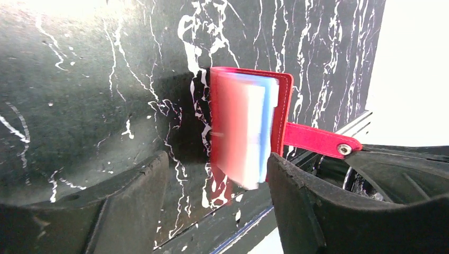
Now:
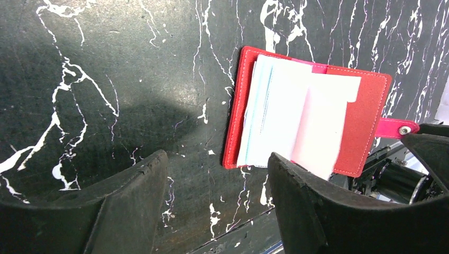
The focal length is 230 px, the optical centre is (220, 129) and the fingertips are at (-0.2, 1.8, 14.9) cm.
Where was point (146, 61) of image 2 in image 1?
[54, 85]
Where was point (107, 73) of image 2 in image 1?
[8, 100]
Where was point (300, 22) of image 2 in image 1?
[221, 35]
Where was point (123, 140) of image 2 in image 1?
[38, 165]
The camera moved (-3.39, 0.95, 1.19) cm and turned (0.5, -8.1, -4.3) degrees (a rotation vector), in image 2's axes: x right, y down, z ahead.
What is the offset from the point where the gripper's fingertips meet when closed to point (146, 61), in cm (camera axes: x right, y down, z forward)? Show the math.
In image 1: (54, 85)
Lens distortion: small
Without the rotation = (54, 85) rotated by (-0.5, 8.1, 4.3) degrees = (103, 81)
Shift in x = 103 - 146 = -43 px
Pixels from centre = 103 - 220 = -117 px
Depth = (focal length × move right - pixels from centre × move ahead) / shift = (230 × (-3.39) - (-117) × 1.19) / (-43) = (-779.7 - (-139.23)) / (-43) = -640.47 / (-43) = 14.9 cm
Right of the camera = (x - centre x) × depth / focal length = (146 - 220) × 14.9 / 230 = -4.8 cm
Down from the camera = (y - centre y) × depth / focal length = (61 - 129) × 14.9 / 230 = -4.4 cm
Offset = (right, down, depth) - fingertips = (-4.8, -4.4, 14.9) - (-0.2, 1.8, 14.9) = (-4.6, -6.2, 0.0) cm
Would the fingertips close on that exact spot? no
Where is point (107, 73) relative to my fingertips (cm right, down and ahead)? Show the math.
In image 1: (8, 100)
Lens distortion: small
Without the rotation = (8, 100) rotated by (-0.5, 8.1, 4.3) degrees = (64, 92)
Shift in x = 64 - 107 = -43 px
Pixels from centre = 64 - 220 = -156 px
Depth = (focal length × move right - pixels from centre × move ahead) / shift = (230 × (-3.39) - (-156) × 1.19) / (-43) = (-779.7 - (-185.64)) / (-43) = -594.06 / (-43) = 13.8 cm
Right of the camera = (x - centre x) × depth / focal length = (107 - 220) × 13.8 / 230 = -6.8 cm
Down from the camera = (y - centre y) × depth / focal length = (73 - 129) × 13.8 / 230 = -3.4 cm
Offset = (right, down, depth) - fingertips = (-6.8, -3.4, 13.8) - (-0.2, 1.8, 14.9) = (-6.6, -5.2, -1.1) cm
Would the fingertips close on that exact spot? no
